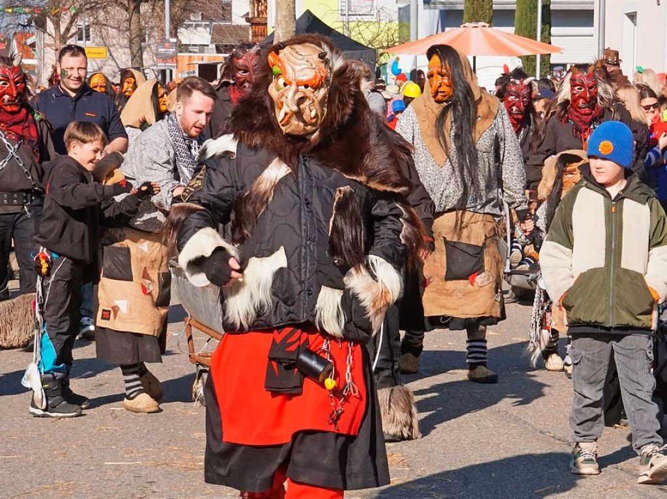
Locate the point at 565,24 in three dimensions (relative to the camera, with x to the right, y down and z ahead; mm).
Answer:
(8675, -8408, 45969)

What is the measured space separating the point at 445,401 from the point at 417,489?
6.40 feet

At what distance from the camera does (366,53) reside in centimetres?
2153

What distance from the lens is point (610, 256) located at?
5.87 metres

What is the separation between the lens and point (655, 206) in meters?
5.91

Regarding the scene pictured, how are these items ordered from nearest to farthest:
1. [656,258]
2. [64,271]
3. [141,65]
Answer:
1. [656,258]
2. [64,271]
3. [141,65]

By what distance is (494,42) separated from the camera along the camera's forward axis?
17500mm

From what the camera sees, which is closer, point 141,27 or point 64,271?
point 64,271

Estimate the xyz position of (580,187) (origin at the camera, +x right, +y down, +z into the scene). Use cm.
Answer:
(121, -31, 604)

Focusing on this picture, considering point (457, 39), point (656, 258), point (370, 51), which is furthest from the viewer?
point (370, 51)

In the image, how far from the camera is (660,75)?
53.1 feet

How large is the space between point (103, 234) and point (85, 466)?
1674 millimetres

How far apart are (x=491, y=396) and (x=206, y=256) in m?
4.01

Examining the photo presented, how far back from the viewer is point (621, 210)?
19.3ft

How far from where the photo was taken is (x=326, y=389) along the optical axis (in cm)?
406

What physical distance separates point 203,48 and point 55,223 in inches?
2893

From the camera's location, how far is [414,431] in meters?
6.64

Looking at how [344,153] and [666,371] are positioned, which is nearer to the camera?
[344,153]

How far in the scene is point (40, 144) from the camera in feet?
28.3

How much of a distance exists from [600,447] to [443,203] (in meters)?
1.85

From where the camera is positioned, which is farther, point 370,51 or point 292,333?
point 370,51

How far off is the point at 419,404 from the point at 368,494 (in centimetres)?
196

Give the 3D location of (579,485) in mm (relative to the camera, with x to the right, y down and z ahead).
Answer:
(1156, 1110, 5785)
